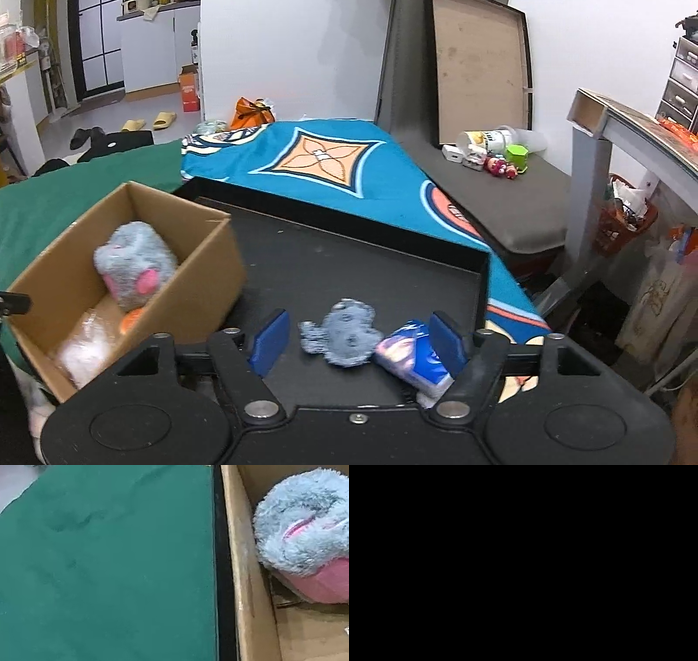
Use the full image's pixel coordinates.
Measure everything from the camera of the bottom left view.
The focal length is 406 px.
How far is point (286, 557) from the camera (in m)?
0.222
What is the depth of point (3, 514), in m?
0.489
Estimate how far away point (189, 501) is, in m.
0.378
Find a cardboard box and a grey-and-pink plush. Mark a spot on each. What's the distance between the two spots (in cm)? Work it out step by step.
Cardboard box: pixel (321, 649), depth ≈ 24.7 cm
Grey-and-pink plush: pixel (327, 541), depth ≈ 20.9 cm
Offset in the image plane ≈ 6.4 cm
Depth offset = 24.7 - 20.9 = 3.8 cm
Distance = √(offset in the image plane² + depth offset²) = √(6.4² + 3.8²) = 7.4 cm
